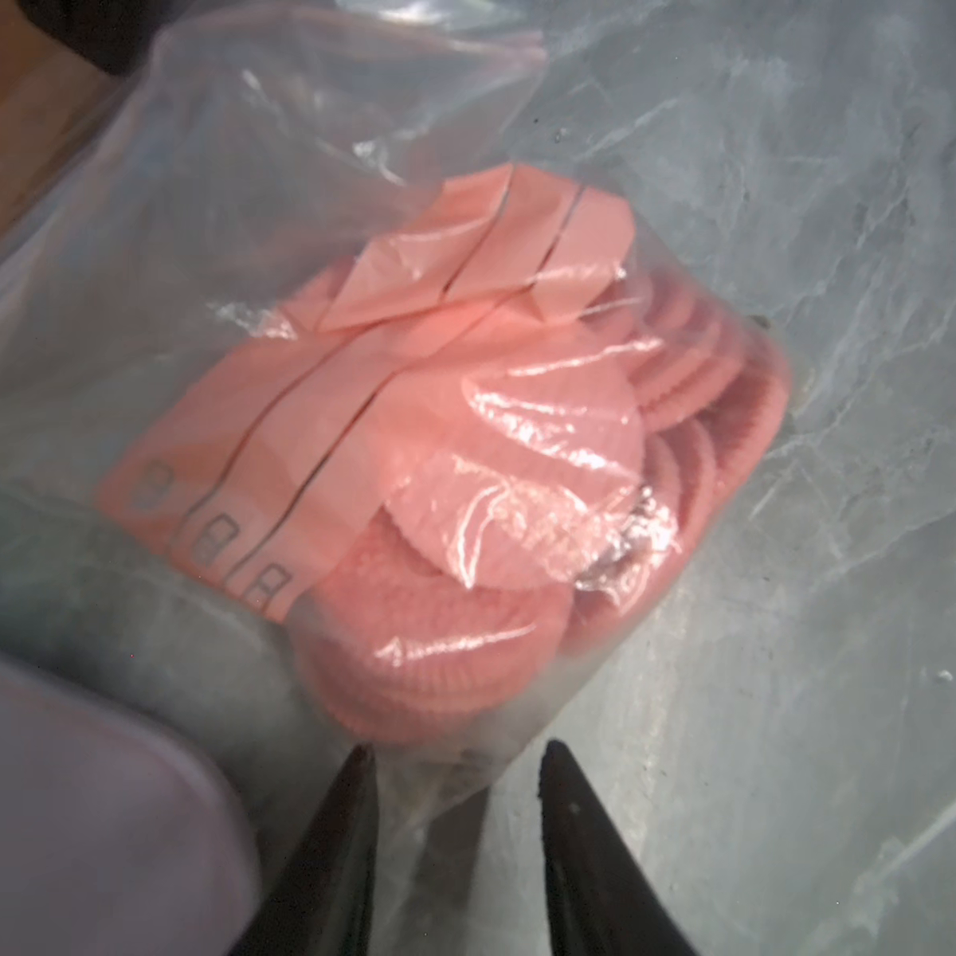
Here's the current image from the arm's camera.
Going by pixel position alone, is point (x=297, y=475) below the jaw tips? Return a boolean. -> False.
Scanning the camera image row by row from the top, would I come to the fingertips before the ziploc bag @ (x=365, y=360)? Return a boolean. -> False.
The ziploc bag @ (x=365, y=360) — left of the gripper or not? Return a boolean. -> True
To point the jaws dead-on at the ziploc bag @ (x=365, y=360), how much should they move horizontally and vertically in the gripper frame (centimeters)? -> It's 1.5 cm to the left and 6.6 cm up in the gripper's frame.
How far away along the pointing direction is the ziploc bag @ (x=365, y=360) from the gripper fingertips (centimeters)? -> That'd be 1.5 cm.
